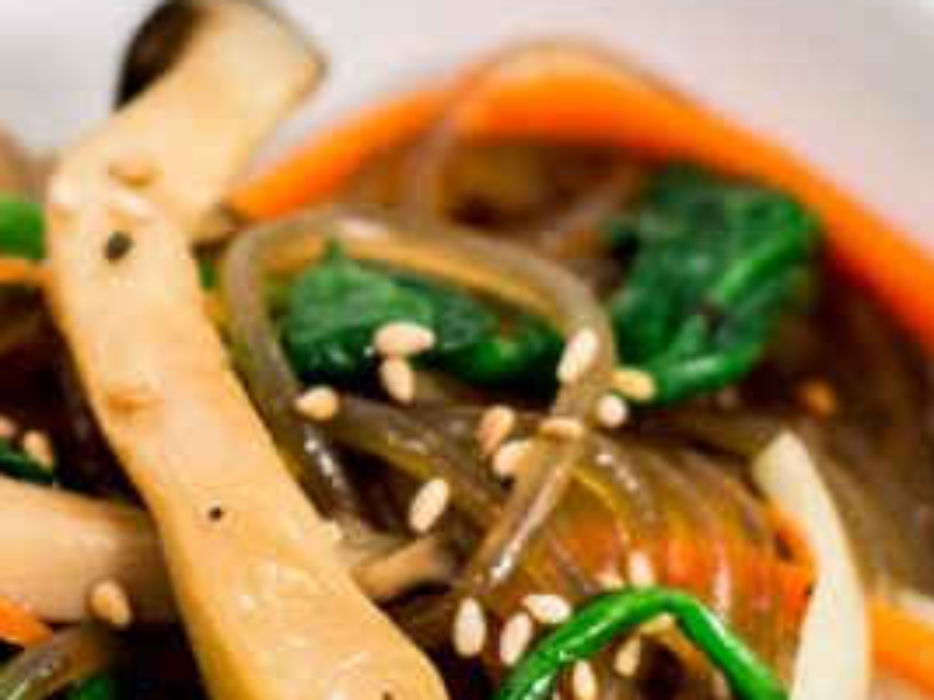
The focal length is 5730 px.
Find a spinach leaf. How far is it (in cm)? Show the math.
Pixel: (400, 295)
Opposite edges: (278, 302), (561, 348)
Span in pixels = sqrt((561 - 278)^2 + (348 - 302)^2) = 287 px
True span ≈ 1.8 cm
Distance from the camera = focal length * true span / span in pixels = 5730 * 1.8 / 287 = 35.9 cm
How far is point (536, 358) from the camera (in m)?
0.36
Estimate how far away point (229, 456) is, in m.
0.34
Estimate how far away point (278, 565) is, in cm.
33.5
